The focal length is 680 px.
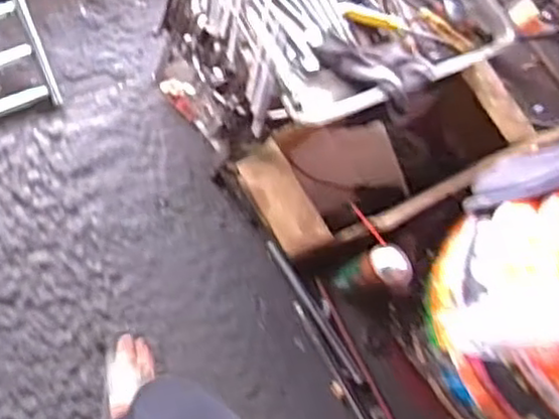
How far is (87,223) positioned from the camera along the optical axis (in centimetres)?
145.8

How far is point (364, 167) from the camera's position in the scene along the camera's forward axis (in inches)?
60.16

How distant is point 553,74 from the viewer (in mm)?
1853

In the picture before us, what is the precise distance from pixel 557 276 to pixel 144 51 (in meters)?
0.992

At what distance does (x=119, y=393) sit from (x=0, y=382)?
245mm

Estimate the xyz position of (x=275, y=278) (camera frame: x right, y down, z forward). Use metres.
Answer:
(-0.021, 0.150, 1.564)

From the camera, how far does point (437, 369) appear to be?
1319 millimetres

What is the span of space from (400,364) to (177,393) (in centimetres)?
64.1

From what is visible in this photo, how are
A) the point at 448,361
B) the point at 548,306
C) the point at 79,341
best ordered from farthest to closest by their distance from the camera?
the point at 79,341 → the point at 448,361 → the point at 548,306

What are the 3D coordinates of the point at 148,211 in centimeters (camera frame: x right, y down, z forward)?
(-29.5, 0.4, 150.6)

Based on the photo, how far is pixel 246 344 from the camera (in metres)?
1.502

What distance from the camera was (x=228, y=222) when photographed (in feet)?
5.131

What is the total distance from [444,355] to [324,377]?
1.100 feet

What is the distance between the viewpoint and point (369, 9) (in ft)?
4.328

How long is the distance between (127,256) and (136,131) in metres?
0.294

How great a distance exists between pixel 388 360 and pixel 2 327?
0.761 m

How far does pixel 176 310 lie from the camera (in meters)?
1.475

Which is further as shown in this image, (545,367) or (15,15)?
(15,15)

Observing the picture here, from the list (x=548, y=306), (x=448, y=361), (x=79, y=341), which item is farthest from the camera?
(x=79, y=341)

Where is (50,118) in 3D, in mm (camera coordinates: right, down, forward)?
(-523, -207, 1488)

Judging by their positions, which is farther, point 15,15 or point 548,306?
point 15,15

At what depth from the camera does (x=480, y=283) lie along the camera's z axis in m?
1.198

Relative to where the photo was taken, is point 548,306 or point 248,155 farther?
point 248,155
